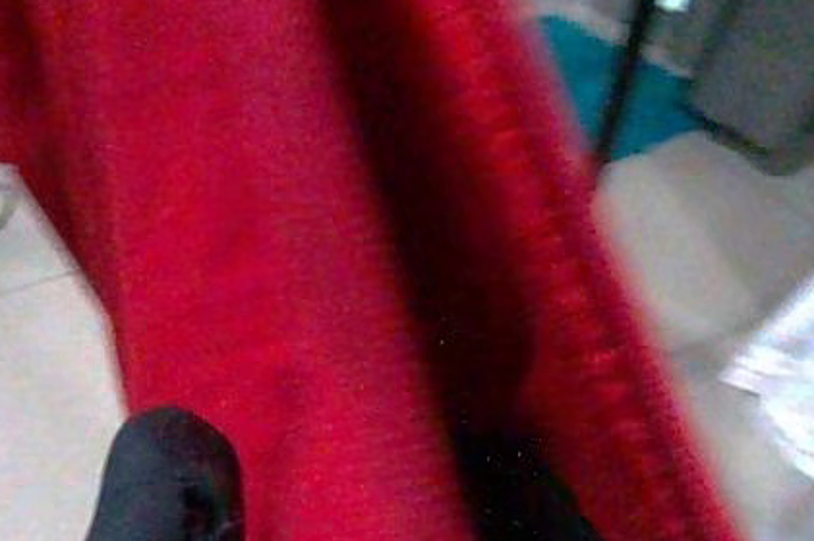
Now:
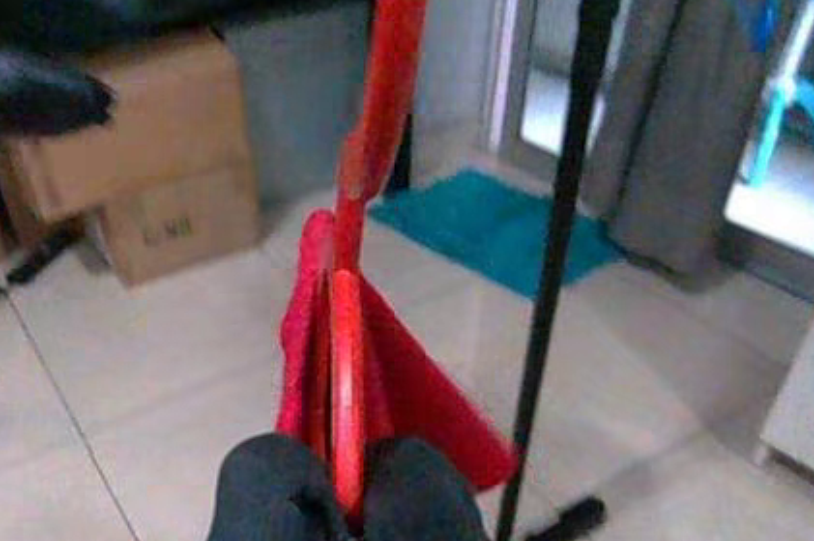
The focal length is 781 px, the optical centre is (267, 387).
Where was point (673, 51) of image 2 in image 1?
out of view
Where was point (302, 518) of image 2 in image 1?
on the gripper
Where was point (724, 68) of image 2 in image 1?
out of view
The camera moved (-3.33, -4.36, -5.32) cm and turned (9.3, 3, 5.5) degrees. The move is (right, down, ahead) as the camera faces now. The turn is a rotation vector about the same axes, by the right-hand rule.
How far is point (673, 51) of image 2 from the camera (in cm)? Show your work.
In image 1: out of view, so can't triangulate
Estimated depth ≈ 125.5 cm
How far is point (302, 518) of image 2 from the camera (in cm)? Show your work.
In image 1: it moves with the camera, so can't triangulate
Estimated depth ≈ 7.3 cm
